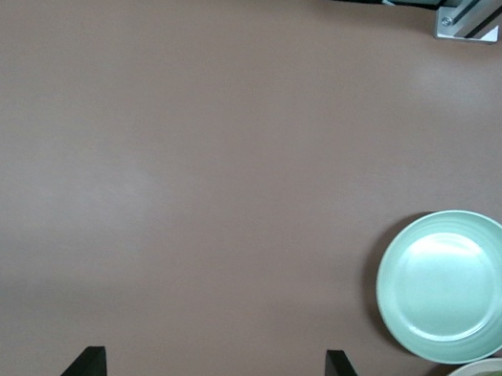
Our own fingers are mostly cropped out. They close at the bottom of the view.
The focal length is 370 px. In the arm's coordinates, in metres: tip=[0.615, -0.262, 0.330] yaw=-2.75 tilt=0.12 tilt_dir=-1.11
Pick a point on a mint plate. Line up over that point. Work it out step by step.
Mint plate: pixel (454, 287)
Going straight down, the gripper lands at: (235, 280)
Error right in the picture ≈ 0.292 m
Error up in the picture ≈ -0.014 m
Picture right, in the arm's axes = (cos(yaw), sin(yaw)) = (cos(-2.75), sin(-2.75)) = (-0.924, -0.382)
Picture up, in the arm's axes = (-sin(yaw), cos(yaw)) = (0.382, -0.924)
Move = error right · picture right + error up · picture up = 0.292 · (-0.924, -0.382) + (-0.014) · (0.382, -0.924) = (-0.275, -0.099) m
New position = tip + move = (0.615, -0.262) + (-0.275, -0.099) = (0.340, -0.361) m
Length of the move = √((-0.275)² + (-0.099)²) = 0.292 m
Already lined up (within 0.02 m)? 0.292 ≥ 0.02, so no
